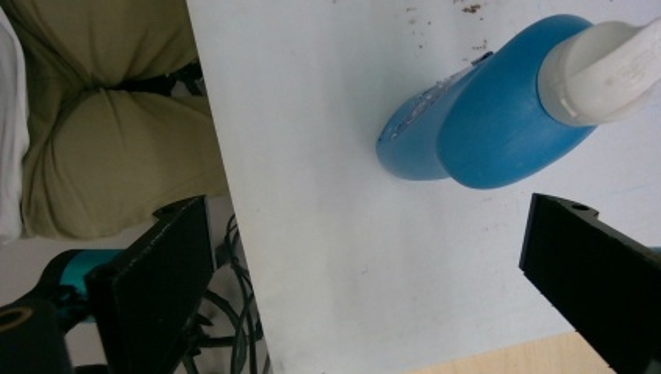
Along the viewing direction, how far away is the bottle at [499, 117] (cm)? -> Roughly 12.9 cm.
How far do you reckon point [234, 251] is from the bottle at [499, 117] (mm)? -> Close to 878 mm.
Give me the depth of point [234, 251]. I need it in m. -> Roughly 0.919 m from the viewpoint.
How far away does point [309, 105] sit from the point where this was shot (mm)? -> Close to 290 mm.
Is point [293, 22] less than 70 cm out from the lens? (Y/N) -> Y
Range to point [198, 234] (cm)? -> Estimated at 9.2 cm.
